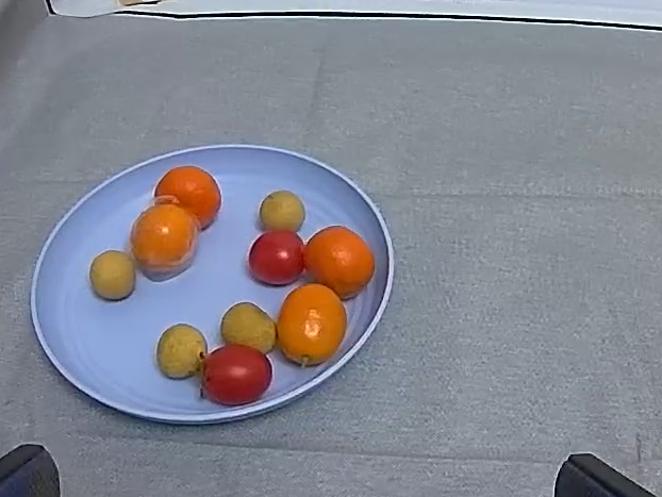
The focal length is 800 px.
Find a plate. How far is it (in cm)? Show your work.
Position in the image: (99, 346)
Edges: (32, 284), (391, 284)
Apparent size = 391 - 32 = 359 px
Real size ~ 19.2 cm
Depth = focal length * real size / apparent size = 800 * 19.2 / 359 = 42.8 cm
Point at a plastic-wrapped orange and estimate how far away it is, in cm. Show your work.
Position in the image: (164, 235)
Edges: (139, 265), (191, 213)
Apparent size = sqrt((191 - 139)**2 + (265 - 213)**2) = 74 px
Real size ~ 4.0 cm
Depth = focal length * real size / apparent size = 800 * 4.0 / 74 = 43.2 cm
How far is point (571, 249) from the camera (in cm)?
43.2
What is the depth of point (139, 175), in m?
0.472
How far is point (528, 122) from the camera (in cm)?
50.7
